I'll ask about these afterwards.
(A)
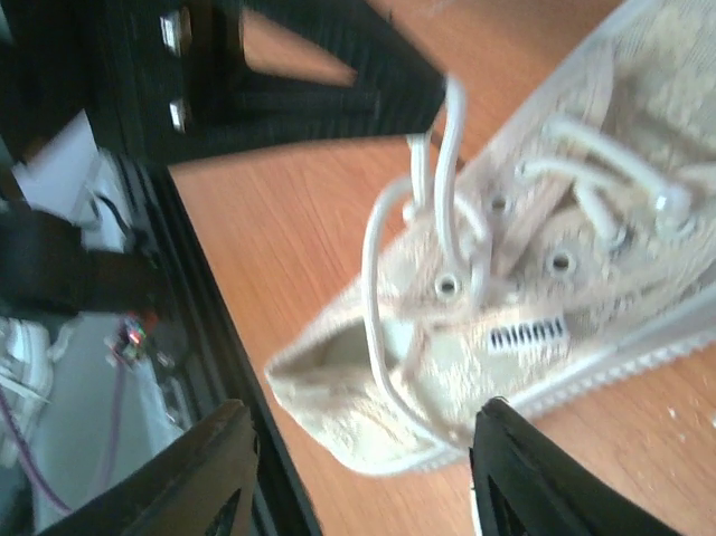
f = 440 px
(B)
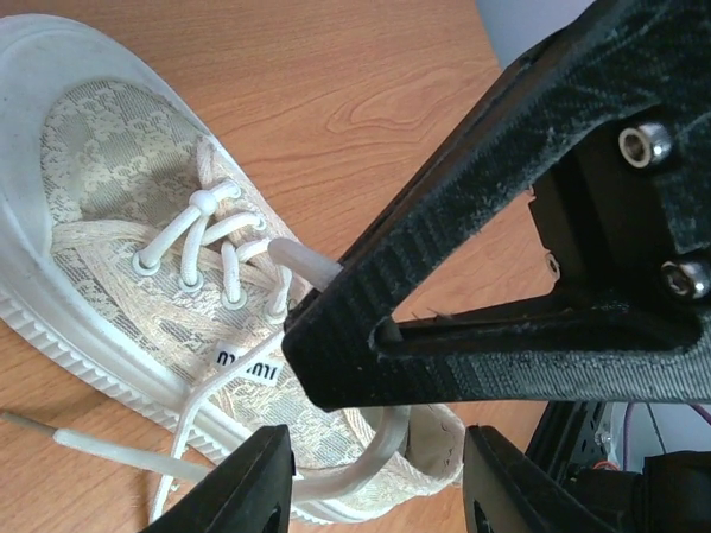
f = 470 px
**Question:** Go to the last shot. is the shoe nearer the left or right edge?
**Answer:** Left.

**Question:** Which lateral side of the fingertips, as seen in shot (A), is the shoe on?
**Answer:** Right.

